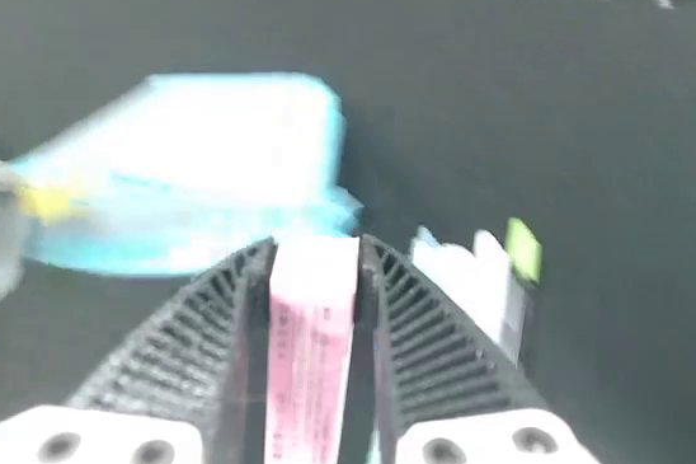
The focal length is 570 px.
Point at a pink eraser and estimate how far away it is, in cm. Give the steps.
Position in the image: (315, 271)
Opposite edges: (268, 352), (349, 357)
Size in the image = √((349 - 268)² + (357 - 352)²) = 81 px
Actual size ≈ 1.8 cm
Depth = focal length · actual size / size in the image = 570 · 1.8 / 81 = 12.7 cm
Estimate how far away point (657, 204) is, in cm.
35.7
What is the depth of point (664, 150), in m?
0.38
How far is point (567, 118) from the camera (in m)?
0.40
